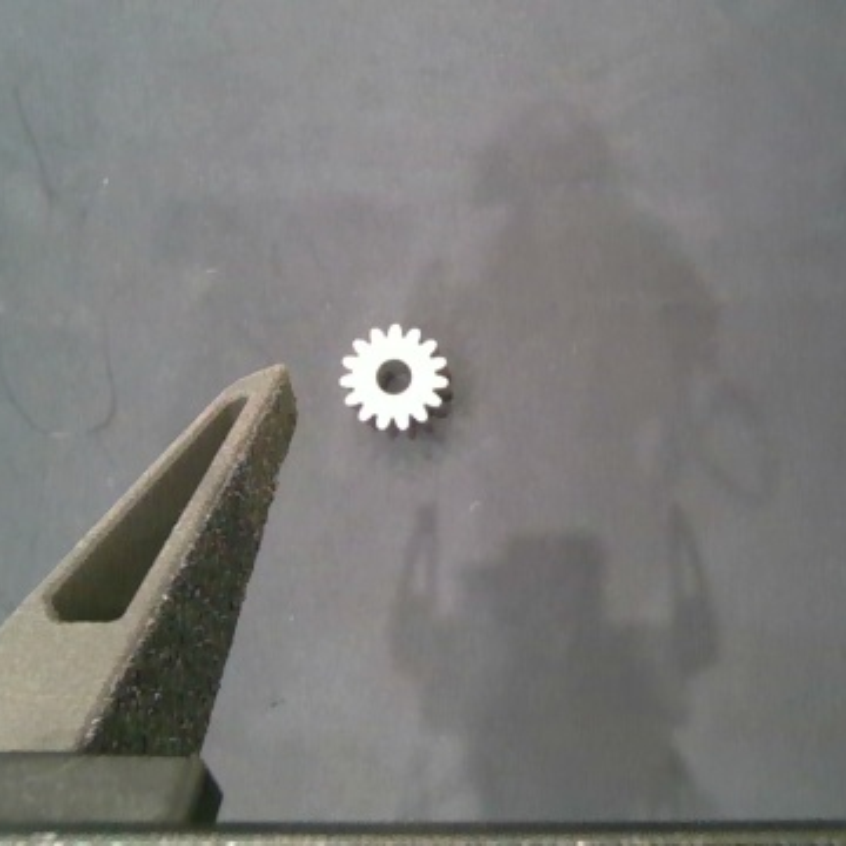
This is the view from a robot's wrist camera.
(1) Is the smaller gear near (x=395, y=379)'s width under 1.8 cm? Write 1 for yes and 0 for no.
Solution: 0
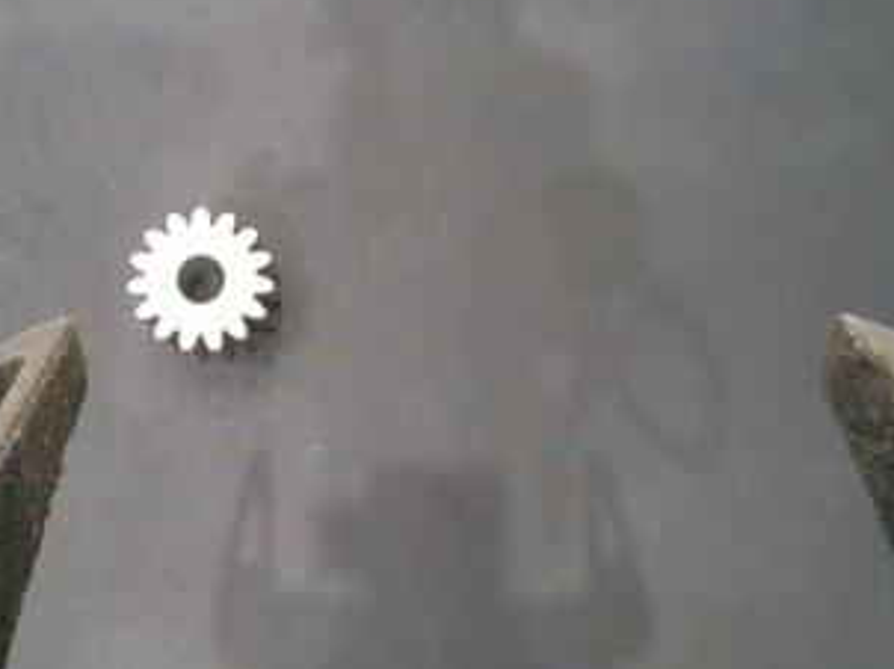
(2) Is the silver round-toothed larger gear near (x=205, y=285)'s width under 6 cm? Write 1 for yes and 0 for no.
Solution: 1
